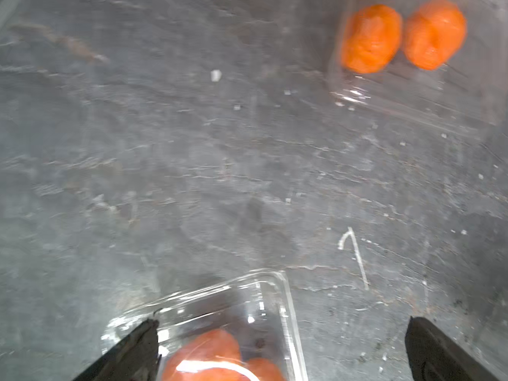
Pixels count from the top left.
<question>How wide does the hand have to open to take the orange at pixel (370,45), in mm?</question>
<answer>Looks like 50 mm.</answer>
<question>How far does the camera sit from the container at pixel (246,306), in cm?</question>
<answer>Depth: 25.4 cm.</answer>
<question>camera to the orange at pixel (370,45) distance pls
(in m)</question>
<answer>Estimated at 0.227 m.</answer>
